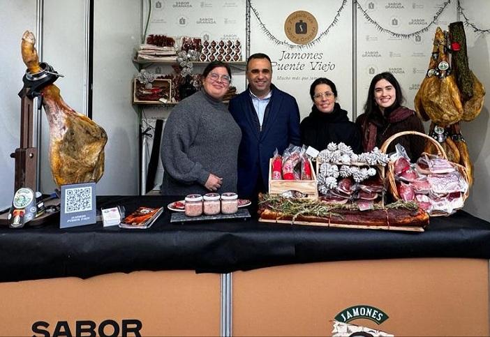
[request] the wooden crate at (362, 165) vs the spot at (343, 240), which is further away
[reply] the wooden crate at (362, 165)
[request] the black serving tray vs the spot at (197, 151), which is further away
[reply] the spot at (197, 151)
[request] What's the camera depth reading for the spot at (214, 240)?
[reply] 1.53 m
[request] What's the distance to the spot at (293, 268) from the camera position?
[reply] 1.57 m
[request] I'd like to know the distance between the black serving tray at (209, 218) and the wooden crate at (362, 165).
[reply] 0.75 m
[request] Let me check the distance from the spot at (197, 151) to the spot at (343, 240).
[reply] 1.17 m
